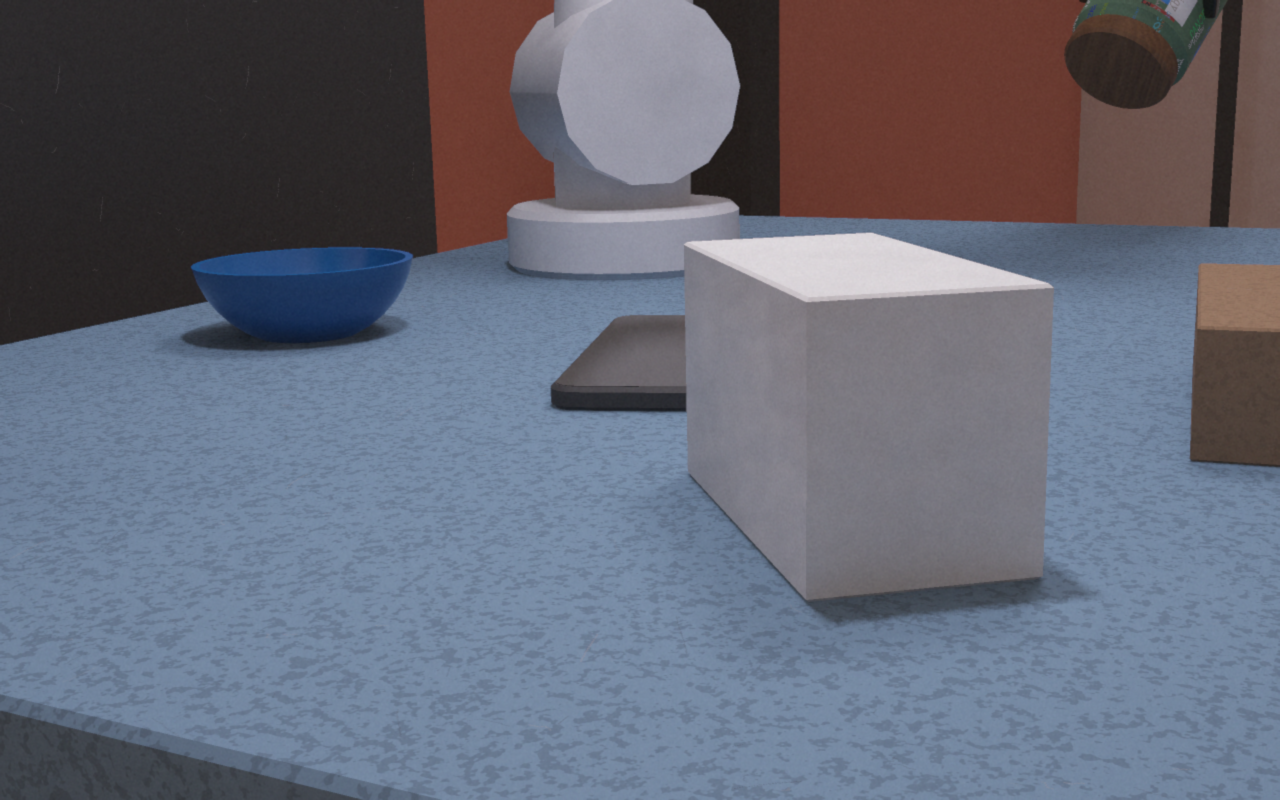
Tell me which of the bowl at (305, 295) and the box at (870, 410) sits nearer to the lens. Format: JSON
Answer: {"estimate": "box"}
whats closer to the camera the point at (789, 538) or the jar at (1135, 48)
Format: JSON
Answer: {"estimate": "point at (789, 538)"}
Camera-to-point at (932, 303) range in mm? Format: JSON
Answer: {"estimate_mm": 295}
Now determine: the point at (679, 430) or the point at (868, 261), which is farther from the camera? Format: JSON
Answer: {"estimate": "point at (679, 430)"}
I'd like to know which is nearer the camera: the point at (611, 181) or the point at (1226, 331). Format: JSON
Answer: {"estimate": "point at (1226, 331)"}
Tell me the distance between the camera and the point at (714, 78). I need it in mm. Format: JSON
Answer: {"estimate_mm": 773}
